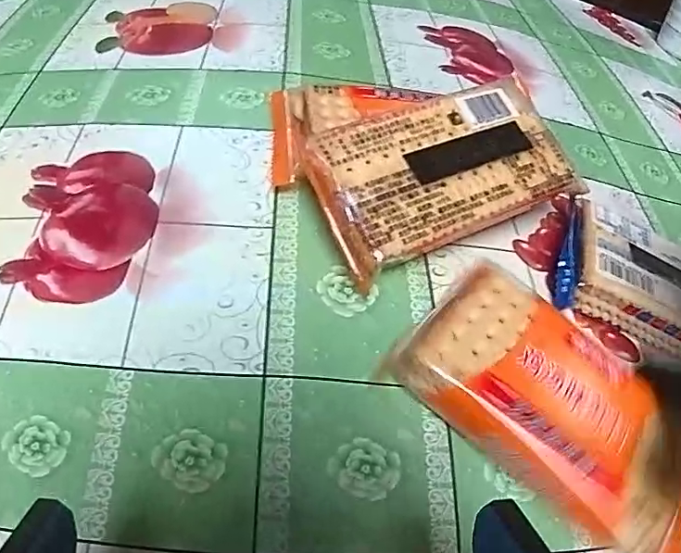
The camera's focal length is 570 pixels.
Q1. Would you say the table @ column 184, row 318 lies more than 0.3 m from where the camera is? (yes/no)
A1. no

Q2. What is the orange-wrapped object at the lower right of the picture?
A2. A packet of crackers or biscuits

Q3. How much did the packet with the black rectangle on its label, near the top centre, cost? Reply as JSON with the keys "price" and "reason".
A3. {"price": null, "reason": "I can't tell what the packet cost from the photo."}

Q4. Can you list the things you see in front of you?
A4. I see several packets of crackers or biscuits on a green and white tablecloth printed with red fruit, plus the tips of a dark gripper at the bottom edge.

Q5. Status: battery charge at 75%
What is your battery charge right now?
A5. 75%

